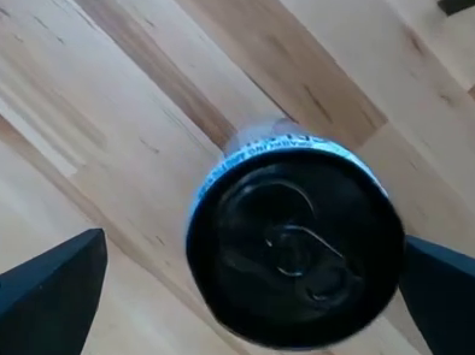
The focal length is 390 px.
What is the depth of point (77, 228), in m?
0.270
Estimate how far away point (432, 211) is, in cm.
25.0
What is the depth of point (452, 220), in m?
0.250
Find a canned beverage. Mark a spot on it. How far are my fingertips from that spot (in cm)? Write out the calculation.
Where the fingertips would meet: at (260, 247), depth ≈ 10.9 cm
Canned beverage: at (295, 241), depth ≈ 10.1 cm
Ahead = object depth − fingertip depth = 10.1 − 10.9 = -0.8 cm
Right of the fingertips ≈ 0.8 cm
Down from the fingertips ≈ -0.3 cm
Distance = √(ahead² + right² + down²) = √((-0.8)² + 0.8² + (-0.3)²) = 1.2 cm
